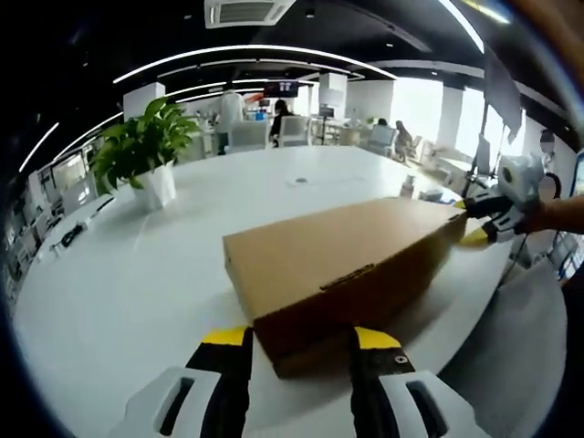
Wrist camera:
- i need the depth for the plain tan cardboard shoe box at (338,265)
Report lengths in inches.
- 4.8 in
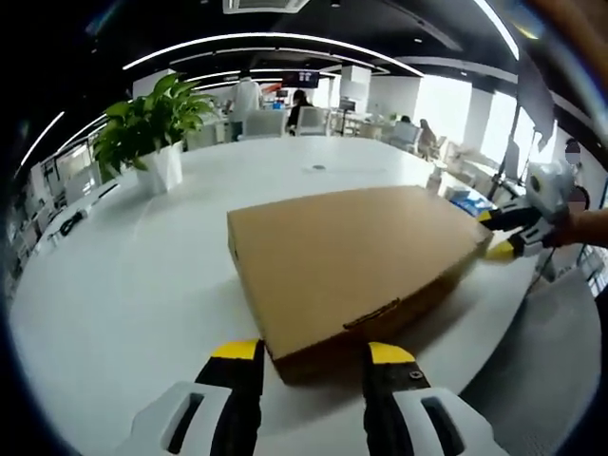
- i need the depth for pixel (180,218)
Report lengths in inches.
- 13.3 in
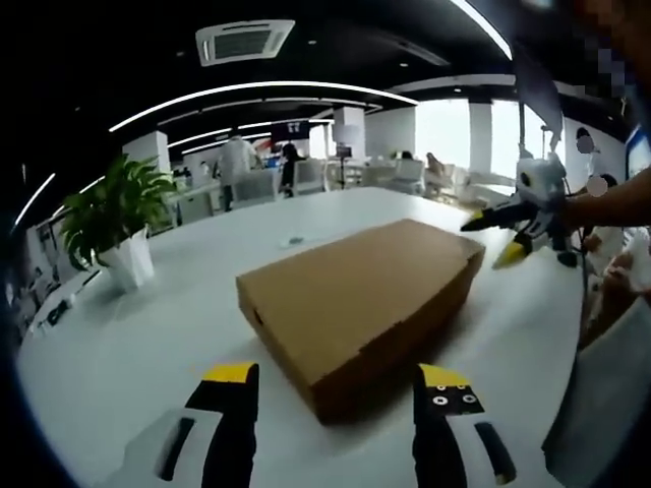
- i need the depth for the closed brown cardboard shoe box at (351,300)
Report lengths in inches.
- 7.0 in
